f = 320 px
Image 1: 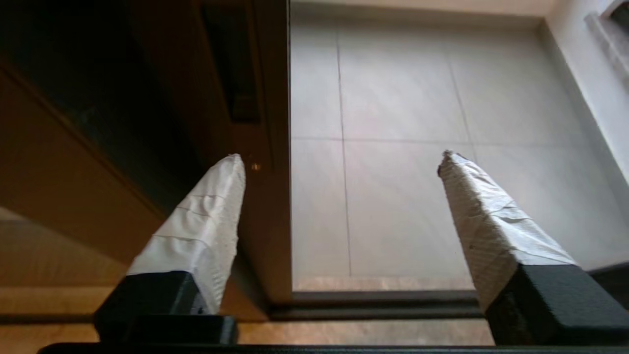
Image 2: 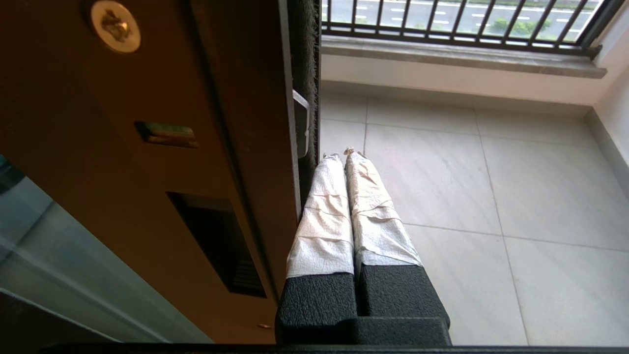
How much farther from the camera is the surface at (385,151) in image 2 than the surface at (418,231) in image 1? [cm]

32 cm

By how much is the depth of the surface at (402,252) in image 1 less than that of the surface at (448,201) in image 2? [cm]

19 cm

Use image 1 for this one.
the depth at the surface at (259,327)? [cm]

About 106 cm

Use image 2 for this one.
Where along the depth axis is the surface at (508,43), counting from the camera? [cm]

About 160 cm

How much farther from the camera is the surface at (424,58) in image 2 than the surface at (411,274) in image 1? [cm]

42 cm

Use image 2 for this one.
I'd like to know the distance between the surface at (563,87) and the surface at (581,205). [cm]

About 66 cm

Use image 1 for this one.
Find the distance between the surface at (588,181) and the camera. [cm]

About 144 cm

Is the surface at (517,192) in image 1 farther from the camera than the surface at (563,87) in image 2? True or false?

False

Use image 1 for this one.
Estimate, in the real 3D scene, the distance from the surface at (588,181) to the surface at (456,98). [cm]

About 70 cm

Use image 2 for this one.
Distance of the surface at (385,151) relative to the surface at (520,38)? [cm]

About 90 cm

